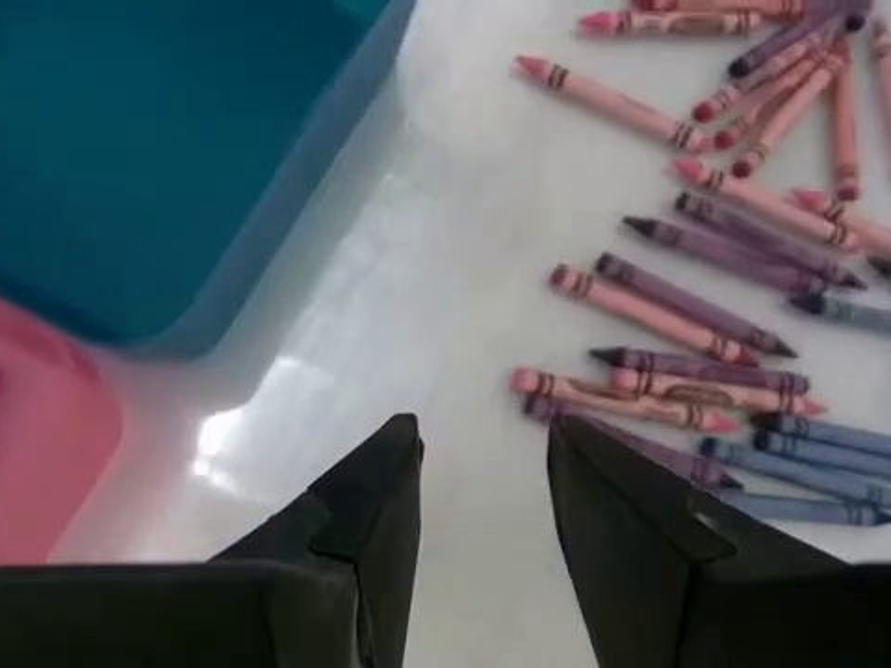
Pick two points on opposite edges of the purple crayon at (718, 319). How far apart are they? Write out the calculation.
Actual size ≈ 9.6 cm
Edge pixels: (598, 261), (795, 357)
Size in the image = sqrt((795 - 598)^2 + (357 - 261)^2) = 219 px
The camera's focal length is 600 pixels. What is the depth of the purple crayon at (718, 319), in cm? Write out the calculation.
Depth = focal length * actual size / size in the image = 600 * 9.6 / 219 = 26.3 cm
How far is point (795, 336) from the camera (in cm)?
26.1
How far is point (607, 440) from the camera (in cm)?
9.3
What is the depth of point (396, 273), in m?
0.23
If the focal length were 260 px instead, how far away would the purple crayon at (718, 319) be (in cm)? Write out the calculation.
Depth = focal length * actual size / size in the image = 260 * 9.6 / 219 = 11.4 cm
